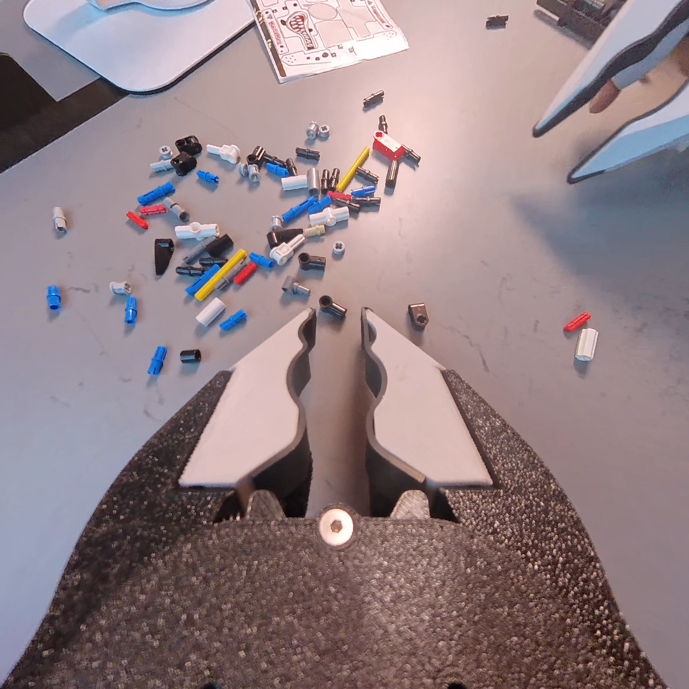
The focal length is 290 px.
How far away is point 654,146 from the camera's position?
140 mm

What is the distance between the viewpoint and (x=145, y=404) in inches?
5.99

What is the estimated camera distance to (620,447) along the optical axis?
0.470ft

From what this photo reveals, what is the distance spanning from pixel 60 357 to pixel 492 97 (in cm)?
33.0

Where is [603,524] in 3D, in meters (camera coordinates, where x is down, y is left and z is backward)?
(0.083, -0.120, -0.134)

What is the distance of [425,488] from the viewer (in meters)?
0.064

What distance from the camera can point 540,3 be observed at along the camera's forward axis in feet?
0.760

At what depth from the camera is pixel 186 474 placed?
0.064m

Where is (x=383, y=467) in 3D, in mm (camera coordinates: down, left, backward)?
(31, -10, -72)

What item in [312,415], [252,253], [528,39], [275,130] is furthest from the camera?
[528,39]

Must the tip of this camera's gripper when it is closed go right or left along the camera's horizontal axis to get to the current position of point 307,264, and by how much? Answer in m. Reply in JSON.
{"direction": "left", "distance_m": 0.022}

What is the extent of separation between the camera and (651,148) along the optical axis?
141mm

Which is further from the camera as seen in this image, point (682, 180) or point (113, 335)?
point (682, 180)

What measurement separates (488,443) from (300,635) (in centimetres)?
5.5

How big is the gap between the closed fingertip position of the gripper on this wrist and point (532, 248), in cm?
12.5

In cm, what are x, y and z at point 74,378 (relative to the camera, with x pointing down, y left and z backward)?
(1.8, 14.6, -15.6)

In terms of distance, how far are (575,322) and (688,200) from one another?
0.125m

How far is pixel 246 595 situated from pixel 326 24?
1.142 ft

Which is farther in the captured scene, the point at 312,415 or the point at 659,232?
the point at 659,232

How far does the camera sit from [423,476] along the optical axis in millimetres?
65

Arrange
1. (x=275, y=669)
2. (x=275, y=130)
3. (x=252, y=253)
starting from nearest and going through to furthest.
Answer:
1. (x=275, y=669)
2. (x=252, y=253)
3. (x=275, y=130)

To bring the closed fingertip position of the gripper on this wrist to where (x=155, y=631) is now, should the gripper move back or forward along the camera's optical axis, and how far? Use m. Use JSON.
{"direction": "back", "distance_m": 0.112}

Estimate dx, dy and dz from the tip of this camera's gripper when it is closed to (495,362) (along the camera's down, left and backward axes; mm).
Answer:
(24, -82, -4)

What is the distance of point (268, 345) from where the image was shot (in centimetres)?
10.8

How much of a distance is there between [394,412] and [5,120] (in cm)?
34.3

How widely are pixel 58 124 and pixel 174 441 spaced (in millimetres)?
281
